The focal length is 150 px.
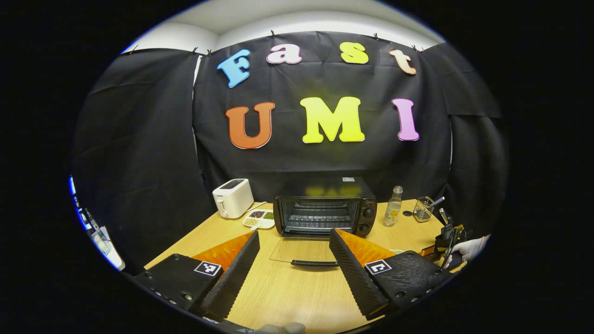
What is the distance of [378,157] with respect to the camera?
2.394 ft

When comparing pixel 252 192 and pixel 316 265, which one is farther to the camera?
pixel 252 192

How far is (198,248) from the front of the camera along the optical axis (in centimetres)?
38.3

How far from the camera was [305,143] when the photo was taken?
31.14 inches

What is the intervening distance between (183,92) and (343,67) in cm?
98.6

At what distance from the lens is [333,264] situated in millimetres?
319

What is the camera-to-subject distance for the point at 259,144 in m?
0.814

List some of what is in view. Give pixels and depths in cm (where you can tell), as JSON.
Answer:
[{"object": "white toaster", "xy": [232, 197], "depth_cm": 58.8}, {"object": "wire holder", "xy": [423, 208]}, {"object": "handle", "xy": [314, 263], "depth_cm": 33.1}, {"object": "clear bottle", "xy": [393, 206]}, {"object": "black electric oven", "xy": [320, 211], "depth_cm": 59.6}]

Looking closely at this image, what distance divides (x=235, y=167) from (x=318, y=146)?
1.648 ft

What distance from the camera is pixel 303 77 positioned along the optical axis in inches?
28.06

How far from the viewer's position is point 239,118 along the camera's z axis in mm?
788

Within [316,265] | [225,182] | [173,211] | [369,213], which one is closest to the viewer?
[316,265]

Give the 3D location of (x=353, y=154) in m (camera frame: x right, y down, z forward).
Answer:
(0.314, -0.094, 0.755)

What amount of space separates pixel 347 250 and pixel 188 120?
977 millimetres

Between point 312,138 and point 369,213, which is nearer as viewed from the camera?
point 369,213

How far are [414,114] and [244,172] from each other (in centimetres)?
112.2

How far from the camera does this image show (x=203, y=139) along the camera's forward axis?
771 millimetres

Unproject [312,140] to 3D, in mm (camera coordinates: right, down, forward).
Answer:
(91, -181, 787)
